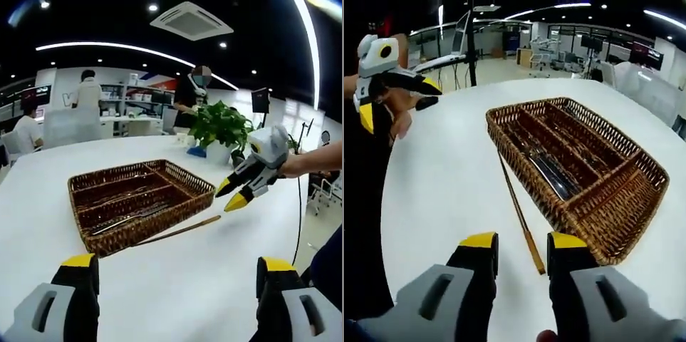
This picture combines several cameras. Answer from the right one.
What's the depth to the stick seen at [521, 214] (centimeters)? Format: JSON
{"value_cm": 21.0}
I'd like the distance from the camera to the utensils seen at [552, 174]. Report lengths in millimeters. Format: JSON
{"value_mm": 251}
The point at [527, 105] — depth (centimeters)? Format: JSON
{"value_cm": 34.8}
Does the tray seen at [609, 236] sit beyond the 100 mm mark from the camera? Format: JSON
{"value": true}
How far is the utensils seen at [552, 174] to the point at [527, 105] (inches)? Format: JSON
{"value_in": 7.8}
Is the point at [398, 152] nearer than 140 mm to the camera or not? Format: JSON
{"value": false}
